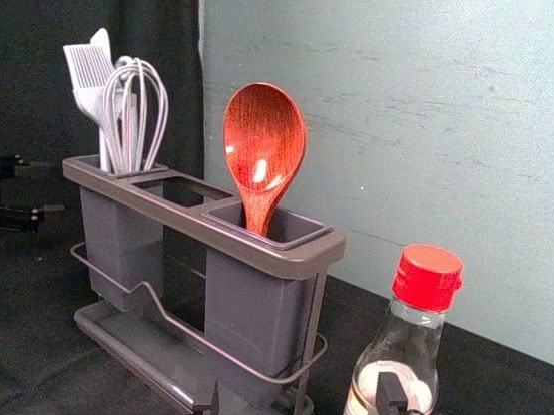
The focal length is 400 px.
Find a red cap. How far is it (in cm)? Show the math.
Location: (426, 283)
Edges: (397, 267), (457, 287)
Span in pixels = sqrt((457 - 397)^2 + (287 - 267)^2) = 63 px
Actual span ≈ 2.9 cm
Depth = focal length * actual span / span in pixels = 400 * 2.9 / 63 = 18.4 cm
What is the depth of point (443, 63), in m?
0.636
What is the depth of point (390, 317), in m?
0.207
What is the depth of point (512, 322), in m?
0.695
